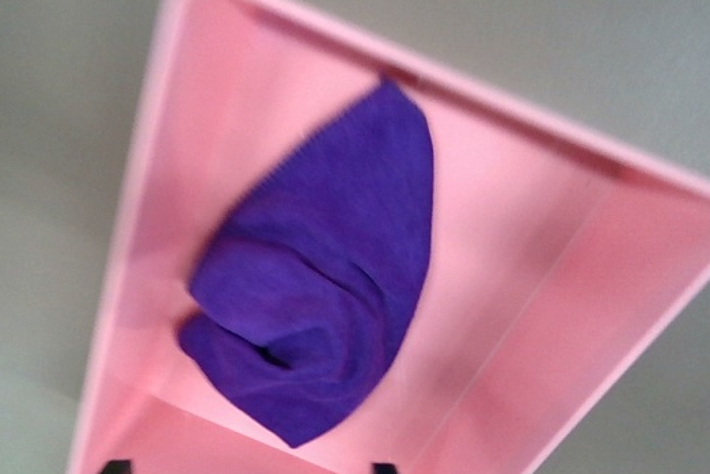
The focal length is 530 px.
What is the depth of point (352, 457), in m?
0.426
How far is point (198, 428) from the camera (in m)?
0.424
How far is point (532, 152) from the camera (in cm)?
29.5
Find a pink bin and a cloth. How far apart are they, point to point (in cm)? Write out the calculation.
Pink bin: at (576, 242), depth ~ 31.3 cm
Cloth: at (307, 283), depth ~ 32.2 cm
Offset in the image plane ~ 16.3 cm
Depth offset = 32.2 - 31.3 = 0.9 cm
Straight-line distance = sqrt(offset in the image plane**2 + depth offset**2) = sqrt(16.3**2 + 0.9**2) = 16.3 cm
